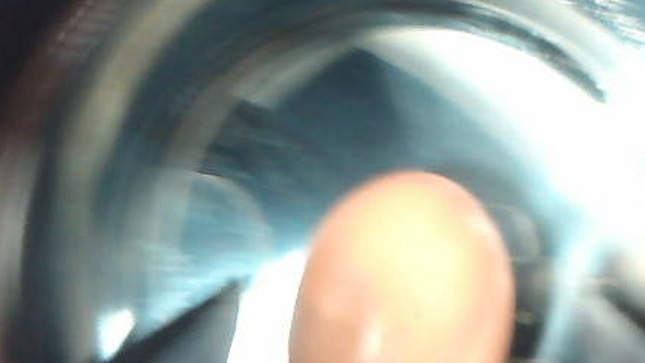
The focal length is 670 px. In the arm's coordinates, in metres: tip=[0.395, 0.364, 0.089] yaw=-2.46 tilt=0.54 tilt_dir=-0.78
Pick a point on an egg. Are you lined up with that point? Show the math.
Egg: pixel (402, 324)
Going straight down, the gripper lands at: (423, 292)
Offset right in the picture ≈ -0.002 m
Offset up in the picture ≈ -0.005 m
Picture right, in the arm's axes = (cos(yaw), sin(yaw)) = (cos(-2.46), sin(-2.46)) = (-0.777, -0.630)
Picture up, in the arm's axes = (-sin(yaw), cos(yaw)) = (0.630, -0.777)
Move = offset right * picture right + offset up * picture up = -0.002 * (-0.777, -0.630) + (-0.005) * (0.630, -0.777) = (-0.002, 0.005) m
Goal = tip + move = (0.395, 0.364) + (-0.002, 0.005) = (0.393, 0.369) m
Length of the move = sqrt((-0.002)^2 + 0.005^2) = 0.005 m
Lined up (within 0.02 m)? 0.005 < 0.02, so yes
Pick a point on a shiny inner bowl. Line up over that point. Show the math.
Shiny inner bowl: pixel (203, 105)
Going straight down, the gripper lands at: (423, 292)
Offset right in the picture ≈ -0.060 m
Offset up in the picture ≈ 0.046 m
Picture right, in the arm's axes = (cos(yaw), sin(yaw)) = (cos(-2.46), sin(-2.46)) = (-0.777, -0.630)
Picture up, in the arm's axes = (-sin(yaw), cos(yaw)) = (0.630, -0.777)
Move = offset right * picture right + offset up * picture up = -0.060 * (-0.777, -0.630) + 0.046 * (0.630, -0.777) = (0.076, 0.002) m
Goal = tip + move = (0.395, 0.364) + (0.076, 0.002) = (0.471, 0.366) m
Length of the move = sqrt(0.076^2 + 0.002^2) = 0.076 m
Lined up to begin with (within 0.02 m)? 0.076 >= 0.02, so no
